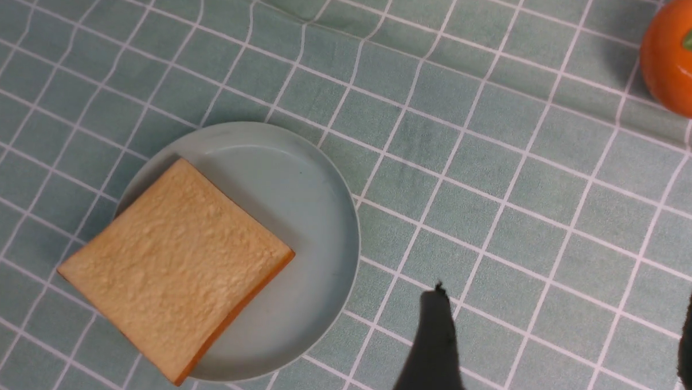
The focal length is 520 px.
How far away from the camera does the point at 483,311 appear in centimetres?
35.7

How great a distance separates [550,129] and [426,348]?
0.318m

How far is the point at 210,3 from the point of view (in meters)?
0.450

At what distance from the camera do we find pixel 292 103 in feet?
1.386

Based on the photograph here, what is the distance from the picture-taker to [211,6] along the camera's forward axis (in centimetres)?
44.9

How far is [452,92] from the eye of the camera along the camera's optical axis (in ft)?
1.279

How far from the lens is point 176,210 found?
1.235 feet

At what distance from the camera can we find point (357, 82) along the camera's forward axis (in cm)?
41.5

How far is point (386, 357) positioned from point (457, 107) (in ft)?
0.625

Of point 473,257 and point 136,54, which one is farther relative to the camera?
point 136,54

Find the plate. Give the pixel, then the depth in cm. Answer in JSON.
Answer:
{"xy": [308, 175], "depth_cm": 40.0}

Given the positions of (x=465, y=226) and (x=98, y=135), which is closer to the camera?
(x=465, y=226)

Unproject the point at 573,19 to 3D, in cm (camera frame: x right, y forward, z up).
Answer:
(17.6, 40.0, 13.5)

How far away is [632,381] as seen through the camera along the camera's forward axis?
0.330m

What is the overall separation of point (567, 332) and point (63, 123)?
0.430 metres

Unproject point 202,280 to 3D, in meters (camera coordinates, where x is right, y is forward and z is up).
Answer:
(-0.098, 0.358, -0.058)

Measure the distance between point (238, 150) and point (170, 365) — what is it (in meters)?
0.164

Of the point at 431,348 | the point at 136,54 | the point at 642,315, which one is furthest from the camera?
the point at 136,54
